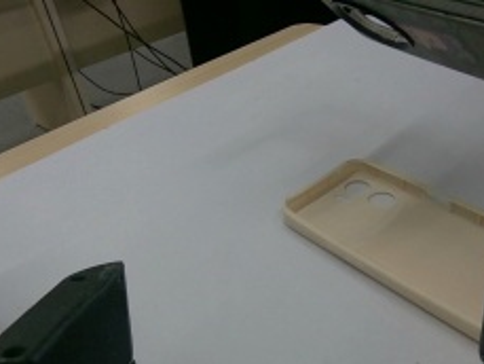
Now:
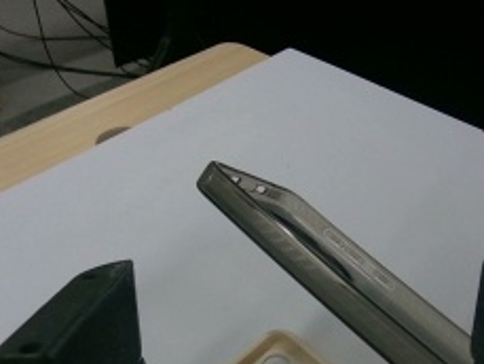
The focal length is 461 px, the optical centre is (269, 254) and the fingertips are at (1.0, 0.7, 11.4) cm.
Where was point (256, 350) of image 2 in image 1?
[339, 172]
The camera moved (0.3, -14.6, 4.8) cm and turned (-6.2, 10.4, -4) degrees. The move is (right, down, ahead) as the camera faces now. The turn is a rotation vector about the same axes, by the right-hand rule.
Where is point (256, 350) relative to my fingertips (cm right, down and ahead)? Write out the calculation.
Same point in image 1: (339, 172)
Lens distortion: small
Without the rotation = (339, 172) rotated by (6.2, -10.4, 4) degrees = (263, 123)
Disparity in y = 123 - 350 = -227 px
Pixels from centre = 123 - 254 = -131 px
Depth = (focal length * move down - pixels from centre * move ahead) / disparity = (461 * (-14.6) - (-131) * 4.8) / (-227) = (-6730.6 - (-628.8)) / (-227) = -6101.8 / (-227) = 26.9 cm
Right of the camera = (x - centre x) * depth / focal length = (256 - 269) * 26.9 / 461 = -0.8 cm
Down from the camera = (y - centre y) * depth / focal length = (350 - 254) * 26.9 / 461 = 5.6 cm
From the fingertips = (right, down, depth) - fingertips = (-0.8, 5.6, 26.9) - (1.0, 0.7, 11.4) = (-1.8, 4.9, 15.5) cm
Would the fingertips close on that exact spot? no
